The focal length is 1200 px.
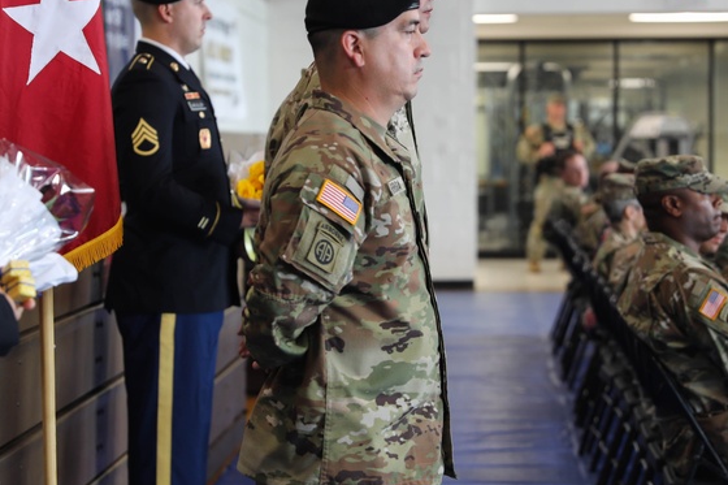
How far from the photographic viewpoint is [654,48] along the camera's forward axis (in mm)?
14183

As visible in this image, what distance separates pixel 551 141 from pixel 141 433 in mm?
11470

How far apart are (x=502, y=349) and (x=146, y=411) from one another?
552 cm

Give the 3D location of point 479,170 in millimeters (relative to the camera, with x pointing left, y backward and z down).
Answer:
(-1407, -14673, -876)

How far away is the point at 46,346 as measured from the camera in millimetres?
2758

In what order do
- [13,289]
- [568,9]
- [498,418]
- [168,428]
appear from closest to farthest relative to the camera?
1. [13,289]
2. [168,428]
3. [498,418]
4. [568,9]

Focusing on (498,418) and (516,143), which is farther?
(516,143)

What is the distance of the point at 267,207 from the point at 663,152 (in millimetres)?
12574

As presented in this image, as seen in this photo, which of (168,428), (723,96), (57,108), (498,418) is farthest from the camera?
(723,96)

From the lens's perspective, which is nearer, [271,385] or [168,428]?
[271,385]

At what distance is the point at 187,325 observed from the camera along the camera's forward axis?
339cm

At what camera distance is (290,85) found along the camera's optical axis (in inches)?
476

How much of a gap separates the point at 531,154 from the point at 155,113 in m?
11.4

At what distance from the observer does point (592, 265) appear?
645 centimetres

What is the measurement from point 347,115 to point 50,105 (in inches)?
37.1

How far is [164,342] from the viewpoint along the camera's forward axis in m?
3.36

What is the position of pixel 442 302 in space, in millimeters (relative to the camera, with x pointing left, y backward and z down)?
(-741, -11372, 561)

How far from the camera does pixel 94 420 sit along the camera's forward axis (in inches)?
145

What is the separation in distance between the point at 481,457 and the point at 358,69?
382 cm

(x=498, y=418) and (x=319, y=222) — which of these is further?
(x=498, y=418)

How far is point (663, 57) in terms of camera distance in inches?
559

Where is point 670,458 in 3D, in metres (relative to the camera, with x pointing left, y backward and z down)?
(-0.95, -3.77, 0.67)

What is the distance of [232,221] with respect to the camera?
134 inches
